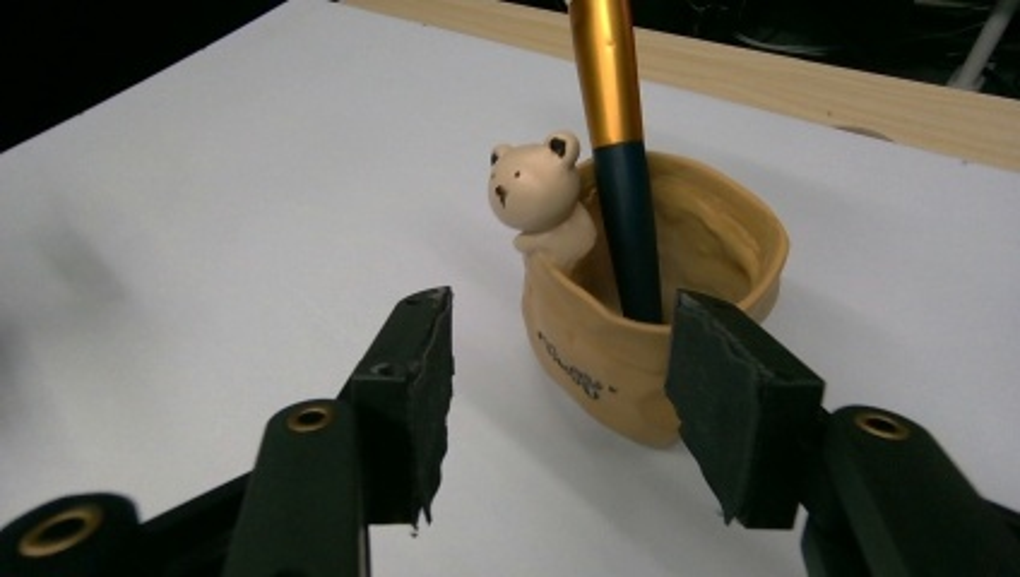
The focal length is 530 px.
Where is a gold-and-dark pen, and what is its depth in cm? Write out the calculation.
Position in the image: (609, 150)
Edges: (594, 164), (646, 157)
Size in pixels = sqrt((646 - 594)**2 + (164 - 157)**2) = 52 px
Actual size ~ 1.6 cm
Depth = focal length * actual size / size in pixels = 530 * 1.6 / 52 = 16.3 cm
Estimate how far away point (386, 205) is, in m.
0.307
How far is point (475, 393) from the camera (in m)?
0.218
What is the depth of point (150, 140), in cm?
41.9
